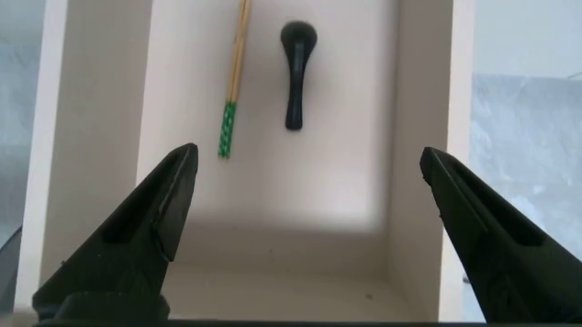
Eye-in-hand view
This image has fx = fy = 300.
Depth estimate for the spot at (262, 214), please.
39.0 cm

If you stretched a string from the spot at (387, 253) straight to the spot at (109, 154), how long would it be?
35.6 cm

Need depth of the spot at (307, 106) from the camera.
39.6 cm

